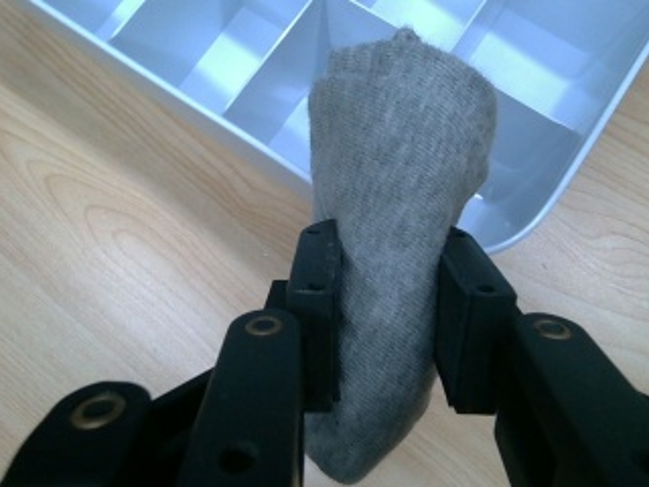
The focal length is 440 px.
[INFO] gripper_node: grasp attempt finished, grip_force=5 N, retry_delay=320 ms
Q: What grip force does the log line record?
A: 5 N
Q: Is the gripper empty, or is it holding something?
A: Holding something
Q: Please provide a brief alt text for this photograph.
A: A black gripper holds a rolled grey fabric item near a divided tray on a wooden surface.
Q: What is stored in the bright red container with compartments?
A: The container is pale bluish-white, not red.
Q: Any idea how far the rolled grey sock at <398, 193> is from the box at <526, 218>? Answer in centimeters.
A: Approximately 8.9 centimeters.
